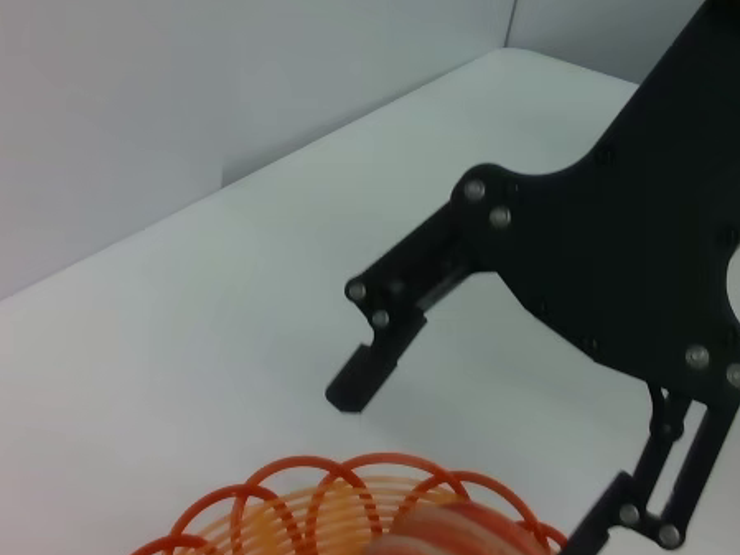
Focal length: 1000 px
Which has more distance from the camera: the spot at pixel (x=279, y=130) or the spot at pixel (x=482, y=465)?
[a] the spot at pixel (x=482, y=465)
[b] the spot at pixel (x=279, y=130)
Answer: b
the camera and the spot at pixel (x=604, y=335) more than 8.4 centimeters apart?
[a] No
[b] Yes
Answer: b
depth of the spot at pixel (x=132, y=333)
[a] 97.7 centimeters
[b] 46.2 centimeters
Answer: b
